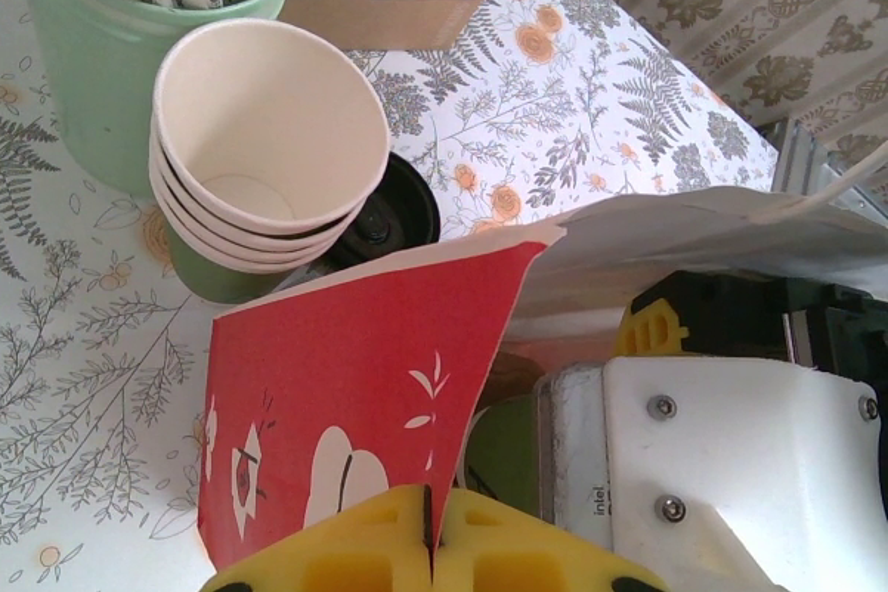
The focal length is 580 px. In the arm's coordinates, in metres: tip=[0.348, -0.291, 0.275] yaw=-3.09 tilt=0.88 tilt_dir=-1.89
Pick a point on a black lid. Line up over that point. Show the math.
Black lid: pixel (396, 220)
Spot straight below the gripper: (240, 518)
Gap right in the picture: about 0.082 m
Gap up in the picture: about 0.190 m
Picture right, in the arm's axes = (cos(yaw), sin(yaw)) = (cos(-3.09), sin(-3.09)) = (-0.999, -0.052)
Picture up, in the arm's axes = (-sin(yaw), cos(yaw)) = (0.052, -0.999)
Move = gap right * picture right + gap up * picture up = 0.082 * (-0.999, -0.052) + 0.190 * (0.052, -0.999) = (-0.072, -0.194) m
New position = tip + move = (0.348, -0.291) + (-0.072, -0.194) = (0.276, -0.485) m
Distance to move = sqrt((-0.072)^2 + (-0.194)^2) = 0.207 m
Lined up already (within 0.02 m)? 0.207 >= 0.02, so no
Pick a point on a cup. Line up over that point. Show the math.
Cup: pixel (272, 129)
Spot straight below the gripper: (240, 518)
Gap right in the picture: about -0.015 m (measured parallel to the ground, though from here the point appears right of the landing spot)
Gap up in the picture: about 0.177 m
Picture right, in the arm's axes = (cos(yaw), sin(yaw)) = (cos(-3.09), sin(-3.09)) = (-0.999, -0.052)
Picture up, in the arm's axes = (-sin(yaw), cos(yaw)) = (0.052, -0.999)
Move = gap right * picture right + gap up * picture up = -0.015 * (-0.999, -0.052) + 0.177 * (0.052, -0.999) = (0.024, -0.176) m
New position = tip + move = (0.348, -0.291) + (0.024, -0.176) = (0.372, -0.467) m
Distance to move = sqrt(0.024^2 + (-0.176)^2) = 0.178 m
Lined up already (within 0.02 m)? 0.178 >= 0.02, so no
